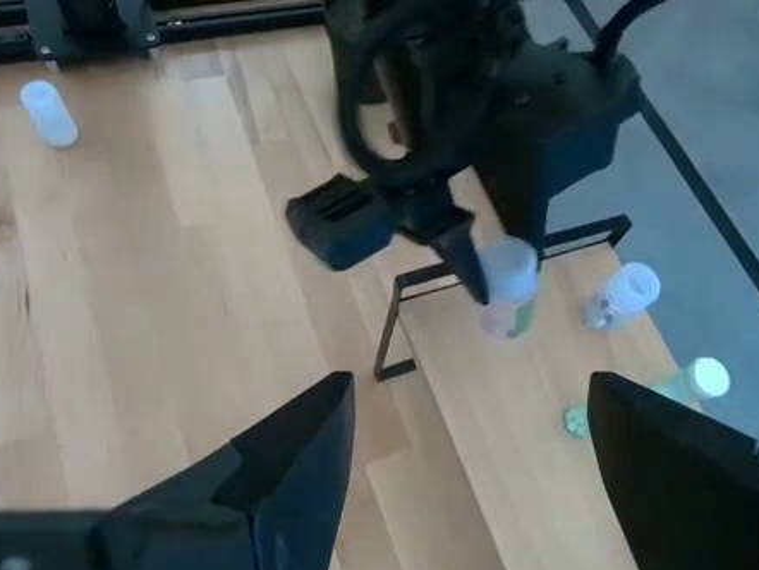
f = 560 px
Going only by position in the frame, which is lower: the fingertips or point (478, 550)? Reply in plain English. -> In the frame, point (478, 550) appears lower than the fingertips.
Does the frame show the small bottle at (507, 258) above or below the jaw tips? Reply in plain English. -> In the frame, the small bottle at (507, 258) is above the jaw tips.
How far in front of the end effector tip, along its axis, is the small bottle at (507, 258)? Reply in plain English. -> The approach-axis offset between the TCP and the small bottle at (507, 258) is 7.7 inches.
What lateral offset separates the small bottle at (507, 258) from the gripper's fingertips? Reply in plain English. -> To line the gripper up with the small bottle at (507, 258), it needs to move 1.6 inches to the right.
